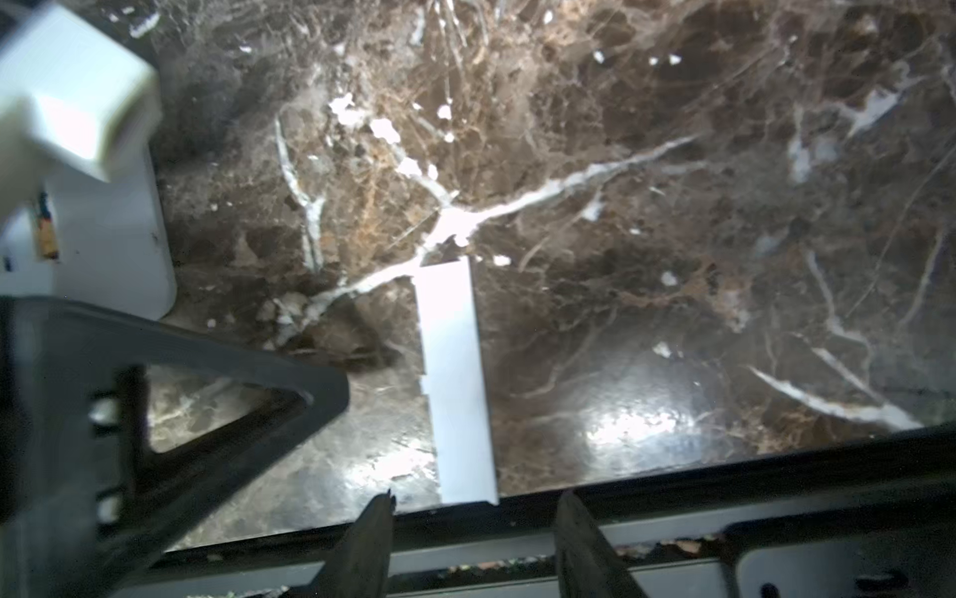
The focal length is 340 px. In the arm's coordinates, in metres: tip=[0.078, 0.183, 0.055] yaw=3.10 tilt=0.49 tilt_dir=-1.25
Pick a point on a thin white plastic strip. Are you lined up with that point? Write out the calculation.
Thin white plastic strip: pixel (453, 380)
Spot straight below the gripper: (497, 433)
Error right in the image ≈ -0.020 m
Error up in the image ≈ 0.020 m
Image right, in the arm's axes = (cos(yaw), sin(yaw)) = (cos(3.10), sin(3.10)) = (-0.999, 0.042)
Image up, in the arm's axes = (-sin(yaw), cos(yaw)) = (-0.042, -0.999)
Move = error right × image right + error up × image up = -0.020 × (-0.999, 0.042) + 0.020 × (-0.042, -0.999) = (0.019, -0.021) m
New position = tip + move = (0.078, 0.183) + (0.019, -0.021) = (0.097, 0.162) m
Length of the move = √(0.019² + (-0.021)²) = 0.028 m
Lined up (within 0.02 m)? 0.028 ≥ 0.02, so no
